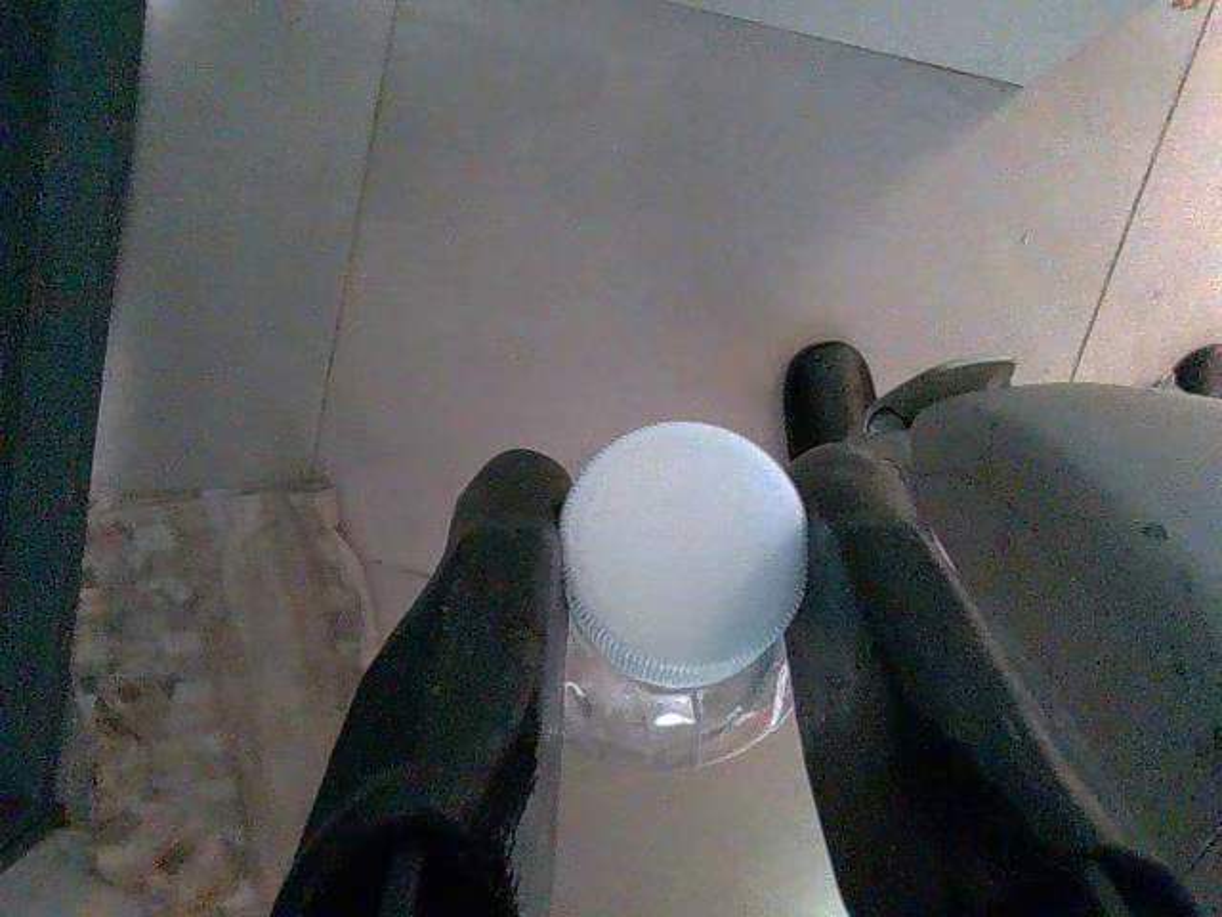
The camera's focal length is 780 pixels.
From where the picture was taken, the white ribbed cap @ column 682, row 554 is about 8.3 cm away.
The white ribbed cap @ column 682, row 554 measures 2.6 cm across.
